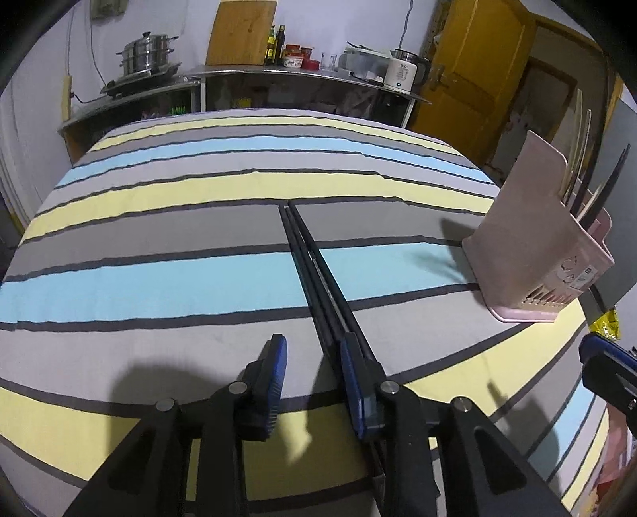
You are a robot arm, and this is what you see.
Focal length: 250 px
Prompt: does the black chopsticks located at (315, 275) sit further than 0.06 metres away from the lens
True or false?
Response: True

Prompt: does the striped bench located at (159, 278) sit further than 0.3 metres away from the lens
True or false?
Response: False

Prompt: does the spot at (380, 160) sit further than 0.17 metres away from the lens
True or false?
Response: True

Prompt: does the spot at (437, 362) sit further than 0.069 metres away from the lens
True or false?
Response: True

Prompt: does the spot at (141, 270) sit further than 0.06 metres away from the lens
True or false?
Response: True

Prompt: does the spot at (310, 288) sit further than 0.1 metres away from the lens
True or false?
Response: True

